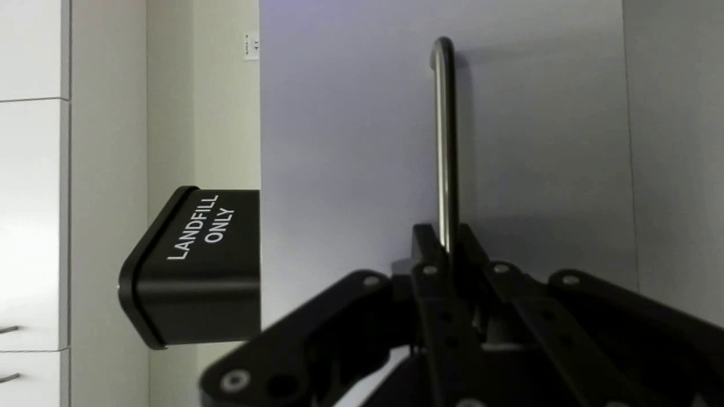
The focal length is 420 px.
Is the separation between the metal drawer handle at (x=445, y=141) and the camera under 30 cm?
Yep.
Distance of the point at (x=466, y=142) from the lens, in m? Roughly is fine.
0.16 m.
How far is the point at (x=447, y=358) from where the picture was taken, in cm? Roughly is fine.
8 cm.
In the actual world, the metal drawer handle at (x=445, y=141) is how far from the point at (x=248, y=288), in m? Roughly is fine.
0.32 m.
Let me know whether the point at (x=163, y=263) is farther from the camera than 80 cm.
Nope.
